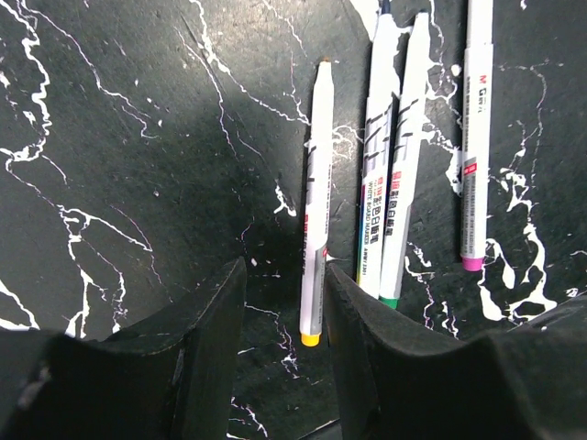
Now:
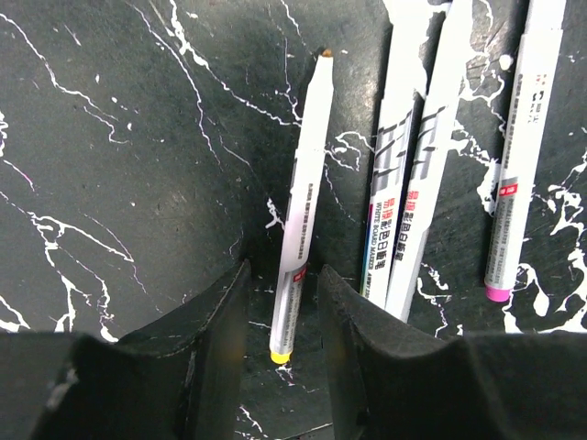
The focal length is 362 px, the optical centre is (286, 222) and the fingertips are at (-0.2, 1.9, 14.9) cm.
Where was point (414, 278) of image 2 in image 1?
[402, 255]
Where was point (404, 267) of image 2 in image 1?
[394, 242]
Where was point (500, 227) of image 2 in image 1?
[467, 202]
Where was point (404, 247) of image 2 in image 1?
[393, 222]
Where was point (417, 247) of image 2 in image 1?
[404, 223]
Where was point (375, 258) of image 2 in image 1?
[370, 233]
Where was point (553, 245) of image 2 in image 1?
[511, 220]
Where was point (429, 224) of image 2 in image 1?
[411, 202]
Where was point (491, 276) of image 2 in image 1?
[465, 247]
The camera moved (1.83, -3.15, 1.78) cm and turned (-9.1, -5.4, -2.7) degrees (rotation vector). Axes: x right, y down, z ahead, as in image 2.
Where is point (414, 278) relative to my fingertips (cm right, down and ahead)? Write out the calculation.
Match in image 1: (402, 255)
Lens distortion: small
Corrected for the turn = (402, 255) rotated by (9.1, 5.4, 2.7) degrees = (440, 204)
Disparity in y = 204 - 278 = -74 px
Pixels from centre = 204 - 222 = -18 px
Depth = (focal length * move down - pixels from centre * move ahead) / disparity = (362 * (-3.15) - (-18) * 1.78) / (-74) = (-1140.3 - (-32.04)) / (-74) = -1108.26 / (-74) = 15.0 cm
Right of the camera = (x - centre x) * depth / focal length = (414 - 286) * 15.0 / 362 = 5.3 cm
Down from the camera = (y - centre y) * depth / focal length = (278 - 222) * 15.0 / 362 = 2.3 cm
Offset = (right, down, depth) - fingertips = (5.3, 2.3, 15.0) - (-0.2, 1.9, 14.9) = (5.5, 0.4, 0.1) cm
Between the fingers? no
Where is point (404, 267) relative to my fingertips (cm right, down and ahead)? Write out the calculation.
Match in image 1: (394, 242)
Lens distortion: small
Corrected for the turn = (394, 242) rotated by (9.1, 5.4, 2.7) degrees = (433, 190)
Disparity in y = 190 - 267 = -77 px
Pixels from centre = 190 - 222 = -32 px
Depth = (focal length * move down - pixels from centre * move ahead) / disparity = (362 * (-3.15) - (-32) * 1.78) / (-77) = (-1140.3 - (-56.96)) / (-77) = -1083.34 / (-77) = 14.1 cm
Right of the camera = (x - centre x) * depth / focal length = (404 - 286) * 14.1 / 362 = 4.6 cm
Down from the camera = (y - centre y) * depth / focal length = (267 - 222) * 14.1 / 362 = 1.8 cm
Offset = (right, down, depth) - fingertips = (4.6, 1.8, 14.1) - (-0.2, 1.9, 14.9) = (4.8, -0.1, -0.8) cm
Between the fingers? maybe
